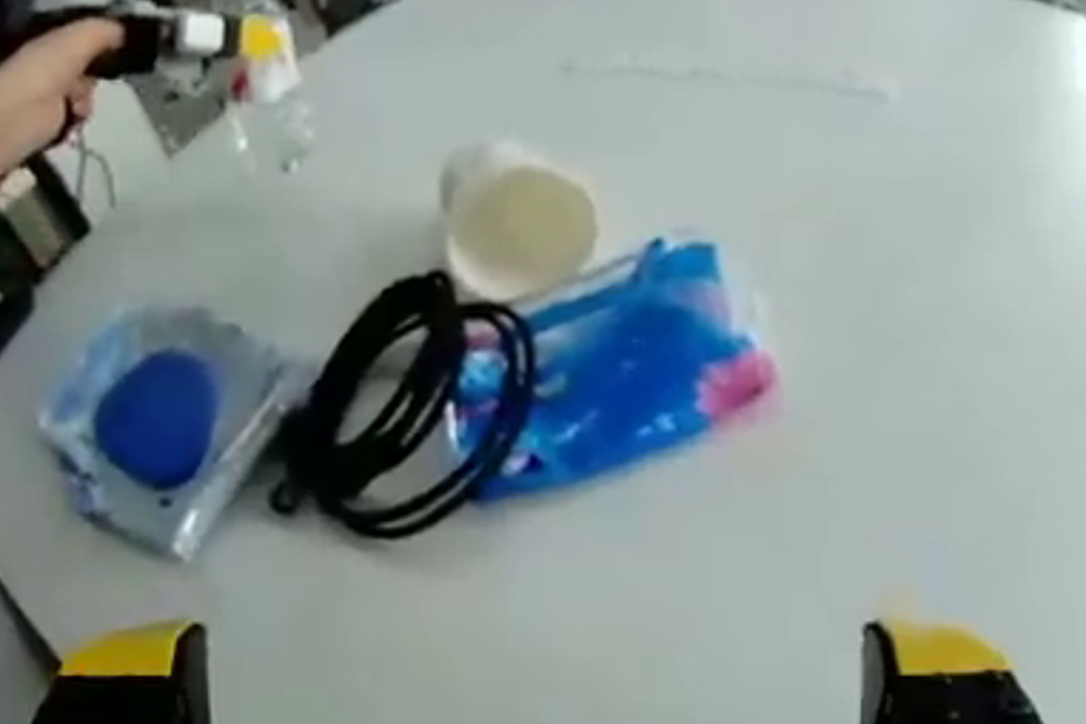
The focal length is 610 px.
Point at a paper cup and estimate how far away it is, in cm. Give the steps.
Position in the image: (523, 223)
Endpoints: (443, 222), (597, 222)
Span in pixels = 597 - 443 = 154 px
Physical span ≈ 7.2 cm
Depth = focal length * physical span / span in pixels = 610 * 7.2 / 154 = 28.5 cm
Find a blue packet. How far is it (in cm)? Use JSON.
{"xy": [648, 352], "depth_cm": 23.0}
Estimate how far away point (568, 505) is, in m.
0.215
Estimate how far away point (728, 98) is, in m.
0.411
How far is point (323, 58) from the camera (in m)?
0.714
